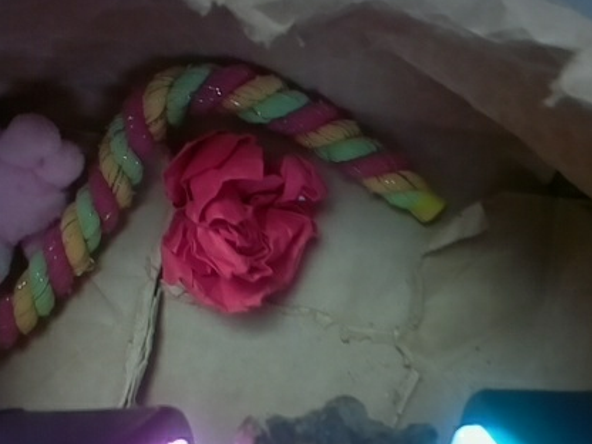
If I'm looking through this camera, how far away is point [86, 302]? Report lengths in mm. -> 195 millimetres
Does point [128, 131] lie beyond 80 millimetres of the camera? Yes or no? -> Yes
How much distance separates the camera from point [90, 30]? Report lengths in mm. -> 153 millimetres
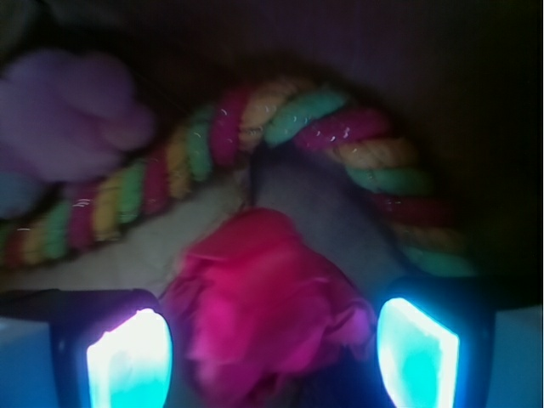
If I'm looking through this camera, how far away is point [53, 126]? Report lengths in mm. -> 81 millimetres
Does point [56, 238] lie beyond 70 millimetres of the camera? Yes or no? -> Yes
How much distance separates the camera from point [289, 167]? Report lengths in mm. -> 98 millimetres
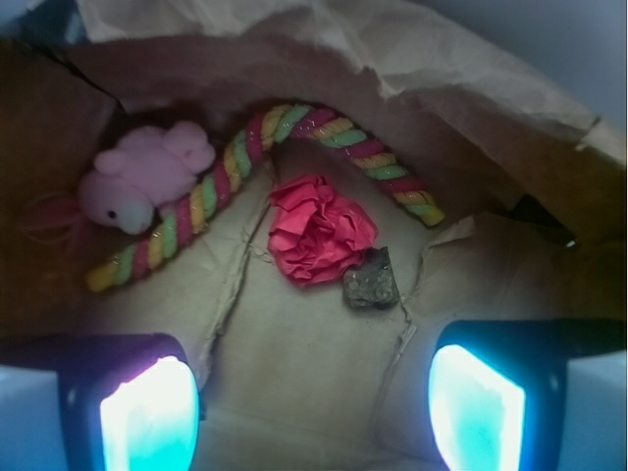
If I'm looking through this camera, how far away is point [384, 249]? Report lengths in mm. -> 185 millimetres
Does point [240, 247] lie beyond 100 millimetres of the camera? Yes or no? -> Yes
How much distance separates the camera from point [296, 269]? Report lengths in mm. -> 174 millimetres
